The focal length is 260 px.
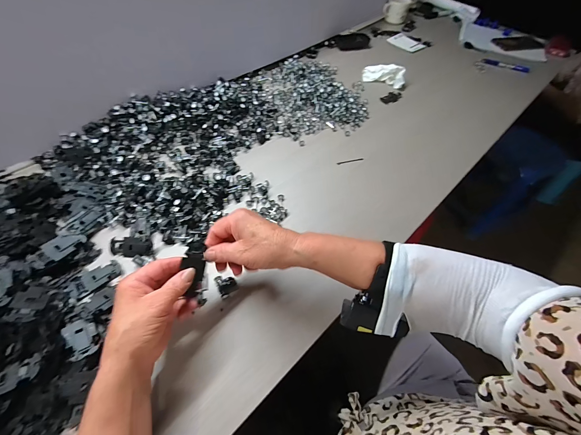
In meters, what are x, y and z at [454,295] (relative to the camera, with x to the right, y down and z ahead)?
(0.159, 0.076, 0.256)

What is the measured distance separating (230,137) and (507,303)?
502 mm

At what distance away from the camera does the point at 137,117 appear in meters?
0.518

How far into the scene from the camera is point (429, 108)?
70.9cm

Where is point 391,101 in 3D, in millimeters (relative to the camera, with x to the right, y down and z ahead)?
(253, -291, 659)

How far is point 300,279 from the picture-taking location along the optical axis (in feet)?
1.284

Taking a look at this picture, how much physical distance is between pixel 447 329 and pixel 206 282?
304 mm

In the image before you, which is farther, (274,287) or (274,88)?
(274,88)

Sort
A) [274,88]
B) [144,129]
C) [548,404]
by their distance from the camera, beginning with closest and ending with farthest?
[548,404] → [144,129] → [274,88]

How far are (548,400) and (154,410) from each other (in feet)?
1.191

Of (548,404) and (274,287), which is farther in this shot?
(274,287)

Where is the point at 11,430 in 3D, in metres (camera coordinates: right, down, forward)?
(-0.278, 0.212, 0.262)

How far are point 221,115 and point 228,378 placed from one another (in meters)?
0.470

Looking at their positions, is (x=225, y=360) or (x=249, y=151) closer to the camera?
(x=225, y=360)

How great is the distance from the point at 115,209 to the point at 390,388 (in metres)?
0.546

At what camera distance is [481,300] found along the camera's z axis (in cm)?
24.7

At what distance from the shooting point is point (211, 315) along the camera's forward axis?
35.3cm

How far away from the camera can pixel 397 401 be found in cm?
36.7

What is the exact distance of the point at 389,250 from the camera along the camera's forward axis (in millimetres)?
278

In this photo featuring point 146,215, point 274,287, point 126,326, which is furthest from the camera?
point 146,215

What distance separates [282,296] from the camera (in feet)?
1.235

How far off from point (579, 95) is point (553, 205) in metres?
0.458

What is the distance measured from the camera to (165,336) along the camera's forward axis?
11.07 inches
